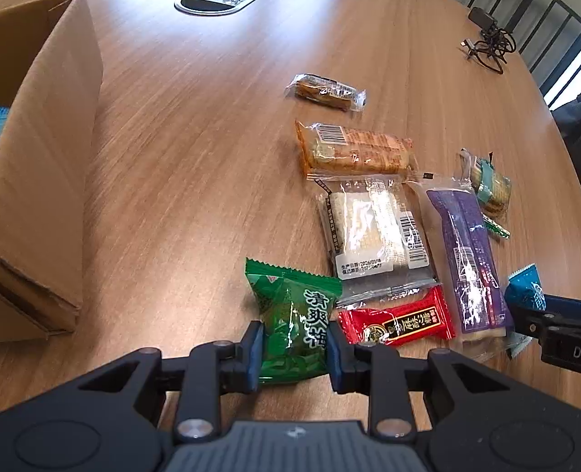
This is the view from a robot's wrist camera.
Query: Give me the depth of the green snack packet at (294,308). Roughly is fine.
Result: Seen from the camera, the green snack packet at (294,308) lies at a depth of 15 centimetres.
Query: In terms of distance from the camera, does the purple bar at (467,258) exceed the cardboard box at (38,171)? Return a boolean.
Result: True
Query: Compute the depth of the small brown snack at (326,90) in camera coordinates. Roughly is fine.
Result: The camera is separated from the small brown snack at (326,90) by 28 centimetres.
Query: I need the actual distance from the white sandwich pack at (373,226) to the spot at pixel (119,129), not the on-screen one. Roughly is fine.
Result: A string stretched from the white sandwich pack at (373,226) to the spot at pixel (119,129) would measure 20 centimetres.
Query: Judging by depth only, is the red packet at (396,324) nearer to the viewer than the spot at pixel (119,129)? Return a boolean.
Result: True
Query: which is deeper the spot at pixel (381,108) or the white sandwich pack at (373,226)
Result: In this photo, of the spot at pixel (381,108) and the white sandwich pack at (373,226), the more distant one is the spot at pixel (381,108).
